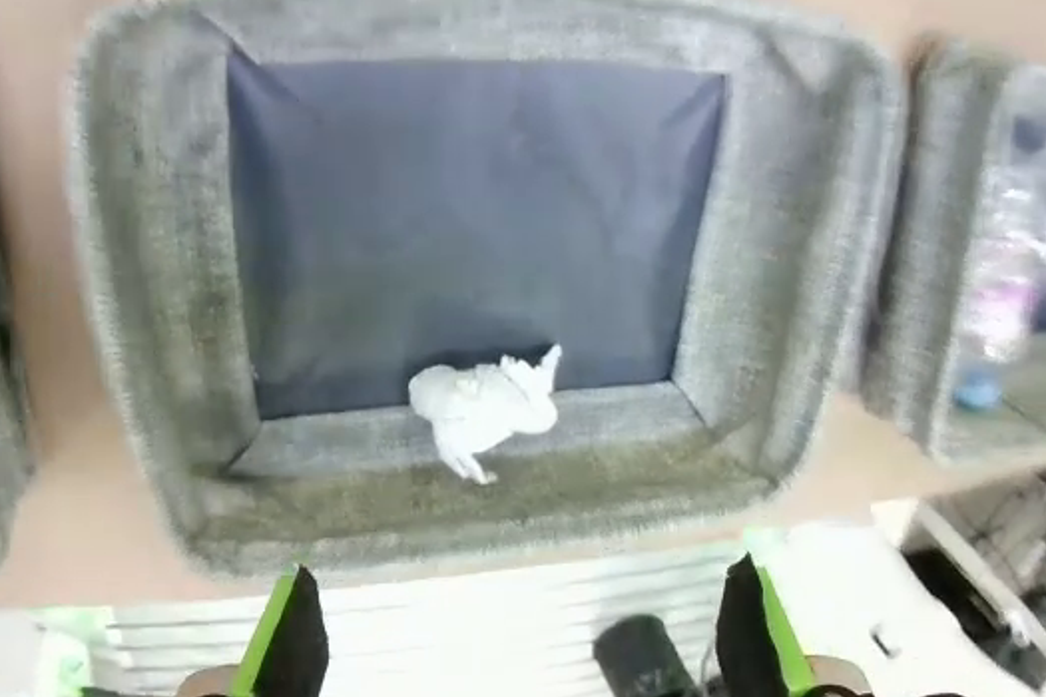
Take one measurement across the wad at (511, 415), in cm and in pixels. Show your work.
Actual span ≈ 5.6 cm
Edge pixels: (430, 430), (556, 408)
Span in the image = sqrt((556 - 430)^2 + (430 - 408)^2) = 128 px
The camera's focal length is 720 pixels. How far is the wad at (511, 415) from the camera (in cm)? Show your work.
Depth = focal length * actual span / span in the image = 720 * 5.6 / 128 = 31.5 cm
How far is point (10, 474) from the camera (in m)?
0.255
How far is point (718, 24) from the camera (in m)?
0.257
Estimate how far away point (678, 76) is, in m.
0.276
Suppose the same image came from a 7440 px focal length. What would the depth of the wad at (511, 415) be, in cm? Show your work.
Depth = focal length * actual span / span in the image = 7440 * 5.6 / 128 = 325.5 cm
